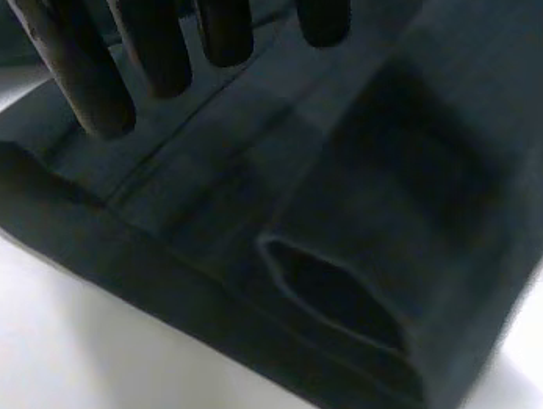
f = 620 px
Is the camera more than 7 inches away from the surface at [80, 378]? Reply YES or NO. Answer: YES
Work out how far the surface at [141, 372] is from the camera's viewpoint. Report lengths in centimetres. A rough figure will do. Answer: Approximately 29 centimetres.
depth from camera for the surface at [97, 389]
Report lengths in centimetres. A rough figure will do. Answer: I'd estimate 29 centimetres.
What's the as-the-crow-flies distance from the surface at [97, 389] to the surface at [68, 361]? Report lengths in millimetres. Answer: roughly 21 millimetres
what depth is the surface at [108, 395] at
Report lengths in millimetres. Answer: 285 millimetres, roughly.
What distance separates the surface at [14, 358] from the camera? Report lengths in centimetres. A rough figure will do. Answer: The depth is 30 centimetres.
